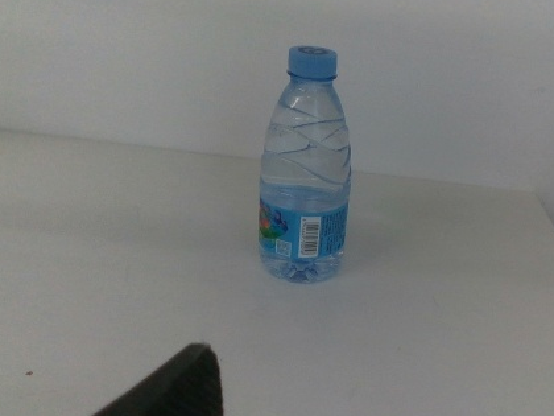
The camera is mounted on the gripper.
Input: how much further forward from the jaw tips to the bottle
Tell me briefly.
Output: About 30.4 cm.
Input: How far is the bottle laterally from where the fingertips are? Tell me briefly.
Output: Best guess: 5.2 cm left.
